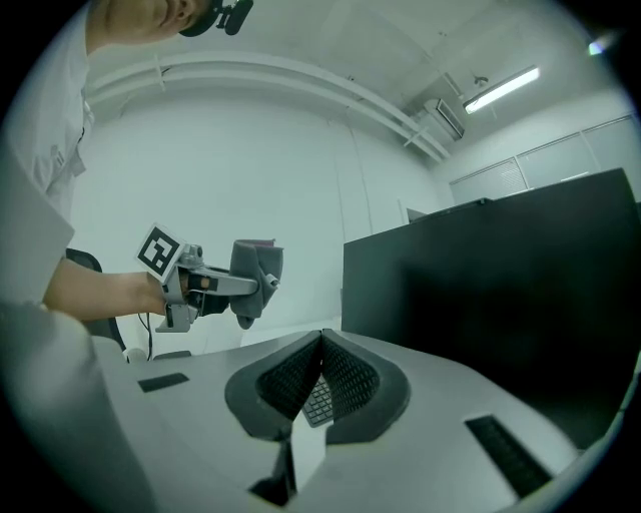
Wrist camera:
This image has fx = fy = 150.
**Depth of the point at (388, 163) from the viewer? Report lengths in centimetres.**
167.4cm.

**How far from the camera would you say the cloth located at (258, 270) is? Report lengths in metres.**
0.242m.

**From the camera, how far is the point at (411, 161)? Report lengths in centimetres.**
196.9cm.

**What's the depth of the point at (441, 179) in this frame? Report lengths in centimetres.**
205.2cm.

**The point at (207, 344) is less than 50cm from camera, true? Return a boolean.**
False

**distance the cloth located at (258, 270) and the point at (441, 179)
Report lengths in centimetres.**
314.8cm.

